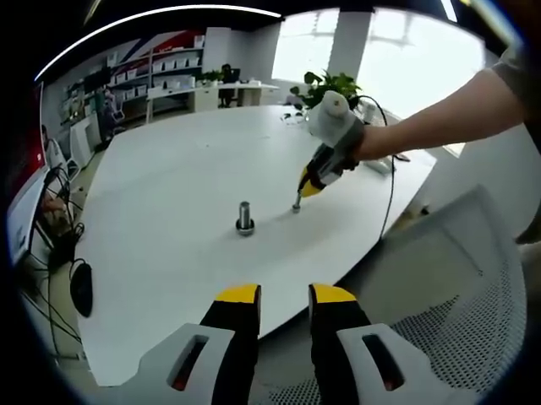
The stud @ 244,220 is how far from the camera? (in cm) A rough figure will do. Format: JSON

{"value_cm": 32}

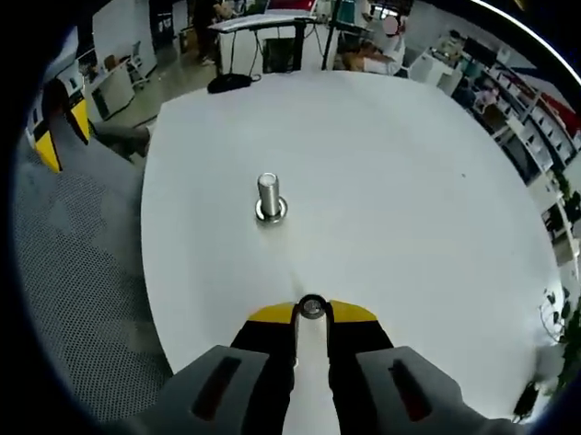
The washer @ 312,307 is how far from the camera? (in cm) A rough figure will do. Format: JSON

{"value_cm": 12}

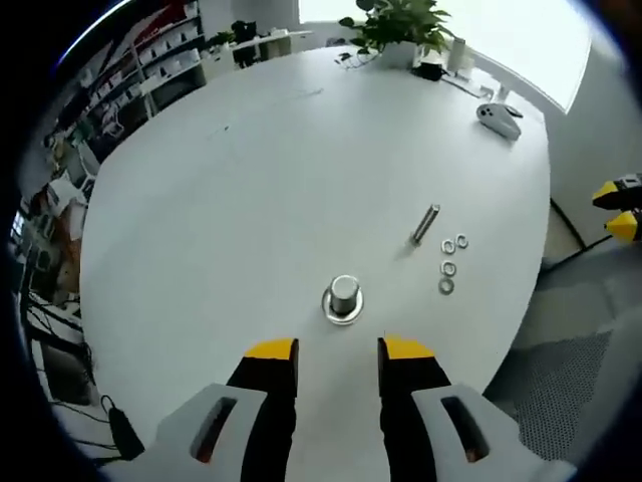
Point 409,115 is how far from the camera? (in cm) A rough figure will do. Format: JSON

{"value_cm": 37}

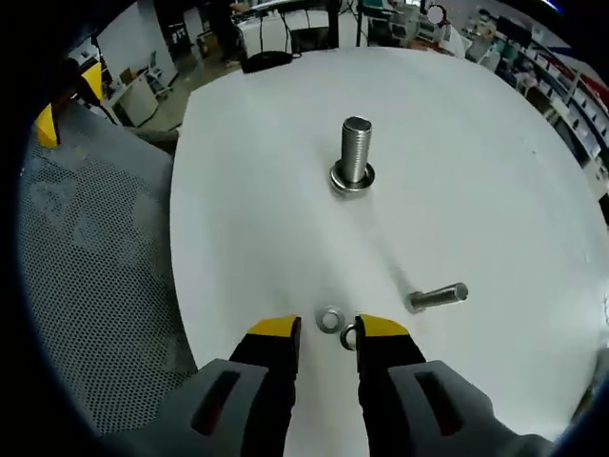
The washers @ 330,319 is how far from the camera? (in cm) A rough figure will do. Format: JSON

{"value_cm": 13}

